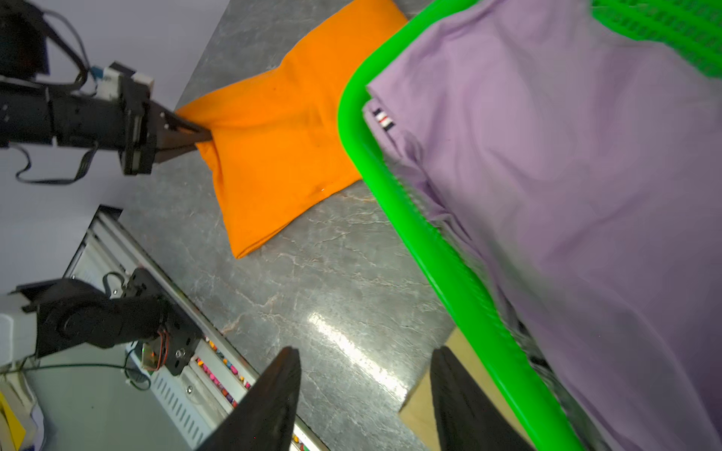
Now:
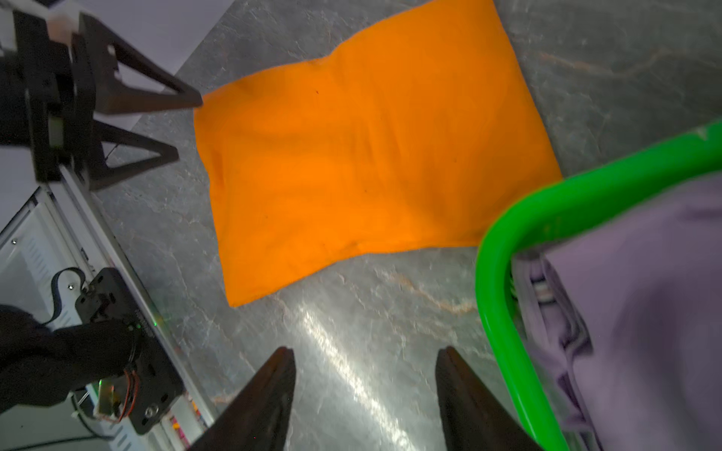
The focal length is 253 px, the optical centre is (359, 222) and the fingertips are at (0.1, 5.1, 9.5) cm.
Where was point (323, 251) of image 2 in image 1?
[296, 198]
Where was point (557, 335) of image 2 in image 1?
[404, 150]
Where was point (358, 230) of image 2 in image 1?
[317, 175]
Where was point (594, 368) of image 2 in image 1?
[439, 169]
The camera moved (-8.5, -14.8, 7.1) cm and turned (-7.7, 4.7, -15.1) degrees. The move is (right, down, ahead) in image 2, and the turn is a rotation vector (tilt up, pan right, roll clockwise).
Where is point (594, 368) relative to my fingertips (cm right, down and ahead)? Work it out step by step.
Same point in image 1: (439, 169)
Lens distortion: small
With the camera's turn undone = (439, 169) rotated by (7.7, -4.7, 15.1) degrees = (435, 155)
Shift in y = 155 - 368 = -213 px
Pixels from centre = 155 - 222 = -67 px
Depth = (focal length · move down - pixels from centre · move ahead) / shift = (253 · (-14.8) - (-67) · 7.1) / (-213) = (-3744.4 - (-475.7)) / (-213) = -3268.7 / (-213) = 15.3 cm
Right of the camera ≈ 14.2 cm
Down from the camera ≈ 8.3 cm
Offset = (right, down, depth) - fingertips = (14.2, 8.3, 15.3) - (0.1, 5.1, 9.5) = (14.1, 3.2, 5.8) cm
Would the fingertips close on that exact spot? no
